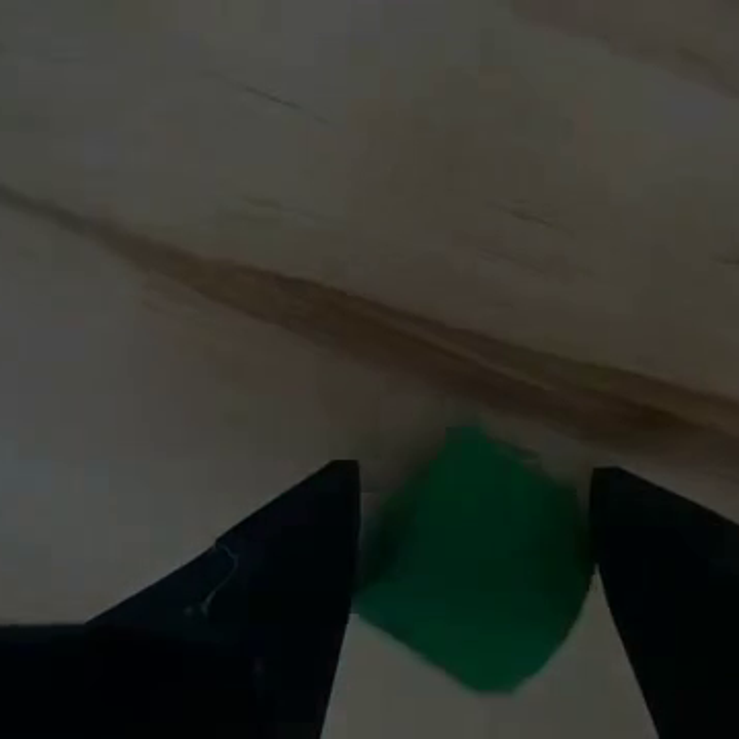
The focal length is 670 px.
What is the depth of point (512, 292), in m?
0.103
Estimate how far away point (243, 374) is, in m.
0.111
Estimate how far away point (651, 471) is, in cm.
11.3
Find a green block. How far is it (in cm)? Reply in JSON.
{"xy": [479, 555], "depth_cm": 10.3}
